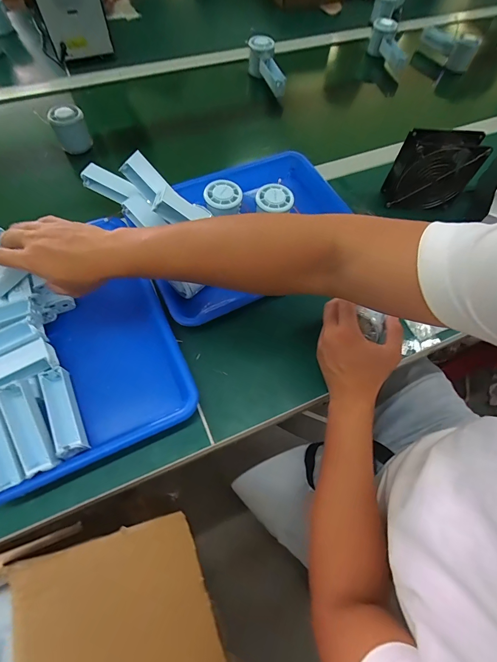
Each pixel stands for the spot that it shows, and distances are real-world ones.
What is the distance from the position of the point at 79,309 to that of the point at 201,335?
6.85 inches

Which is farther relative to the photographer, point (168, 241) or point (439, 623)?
point (168, 241)

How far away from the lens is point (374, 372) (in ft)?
1.24

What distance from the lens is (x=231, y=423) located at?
1.346 feet

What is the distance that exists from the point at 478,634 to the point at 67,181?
0.89m

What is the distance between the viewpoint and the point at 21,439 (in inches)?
14.13

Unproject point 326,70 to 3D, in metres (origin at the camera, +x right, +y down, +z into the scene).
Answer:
(0.229, -0.766, 0.969)

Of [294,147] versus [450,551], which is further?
[294,147]

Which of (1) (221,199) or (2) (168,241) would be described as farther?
(1) (221,199)

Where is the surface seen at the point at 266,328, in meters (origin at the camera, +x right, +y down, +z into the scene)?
(0.025, -0.003, 0.453)

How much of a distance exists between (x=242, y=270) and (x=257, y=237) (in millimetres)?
34

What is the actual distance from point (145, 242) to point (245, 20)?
3.554 feet

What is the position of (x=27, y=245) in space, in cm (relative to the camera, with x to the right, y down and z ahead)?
(-22.6, -8.7, 33.8)

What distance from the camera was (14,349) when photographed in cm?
38.2

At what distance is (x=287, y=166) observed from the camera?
588mm

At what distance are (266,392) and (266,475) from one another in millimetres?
208

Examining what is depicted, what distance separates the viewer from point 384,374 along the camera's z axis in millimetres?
376

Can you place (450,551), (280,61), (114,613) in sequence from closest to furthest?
(450,551), (114,613), (280,61)

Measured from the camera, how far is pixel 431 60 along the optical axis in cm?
82.4

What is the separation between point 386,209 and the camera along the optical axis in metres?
0.58

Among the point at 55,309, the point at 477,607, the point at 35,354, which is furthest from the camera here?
the point at 55,309

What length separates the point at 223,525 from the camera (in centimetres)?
97.0

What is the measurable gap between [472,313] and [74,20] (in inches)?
37.59
